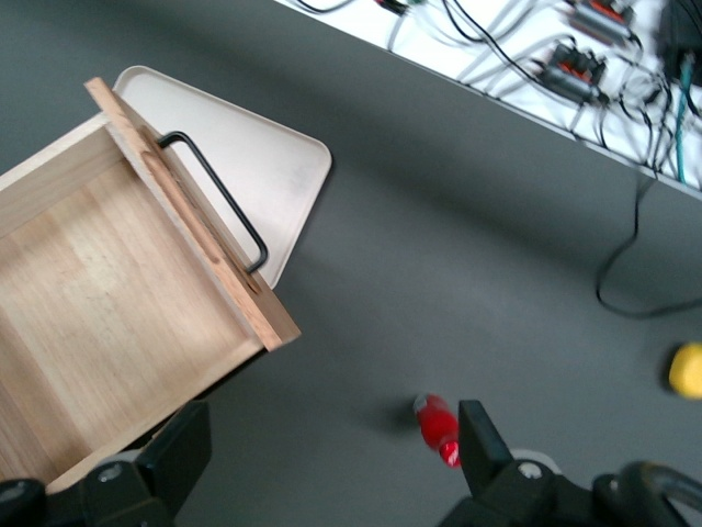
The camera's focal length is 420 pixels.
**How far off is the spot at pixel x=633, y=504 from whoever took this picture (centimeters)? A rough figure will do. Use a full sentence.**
The estimated depth of the spot at pixel x=633, y=504 from the camera is 8 centimeters.

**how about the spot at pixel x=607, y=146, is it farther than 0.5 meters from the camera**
yep

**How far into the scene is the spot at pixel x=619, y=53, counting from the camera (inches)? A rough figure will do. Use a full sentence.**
The spot at pixel x=619, y=53 lies at roughly 27 inches from the camera.

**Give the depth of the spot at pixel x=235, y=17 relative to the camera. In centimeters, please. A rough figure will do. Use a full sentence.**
The spot at pixel x=235, y=17 lies at roughly 70 centimeters from the camera.

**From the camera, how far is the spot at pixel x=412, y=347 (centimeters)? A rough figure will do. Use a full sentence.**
In camera coordinates, the spot at pixel x=412, y=347 has a depth of 67 centimeters.

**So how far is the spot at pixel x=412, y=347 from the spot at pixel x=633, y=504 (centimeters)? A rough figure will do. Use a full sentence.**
distance from the spot at pixel x=412, y=347 to the spot at pixel x=633, y=504 is roughly 59 centimeters

